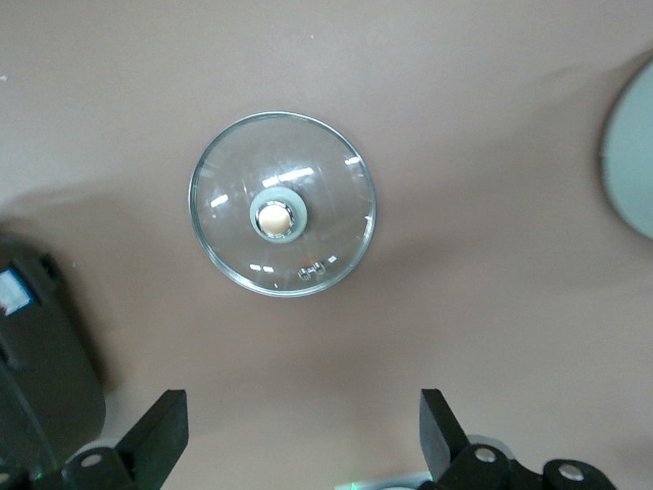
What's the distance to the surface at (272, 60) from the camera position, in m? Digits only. 0.459
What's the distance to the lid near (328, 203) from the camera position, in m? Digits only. 0.507
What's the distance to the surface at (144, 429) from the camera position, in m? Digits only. 0.120
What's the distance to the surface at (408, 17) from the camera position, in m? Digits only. 0.439
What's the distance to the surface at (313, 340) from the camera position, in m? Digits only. 0.567
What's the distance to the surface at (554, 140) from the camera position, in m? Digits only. 0.471
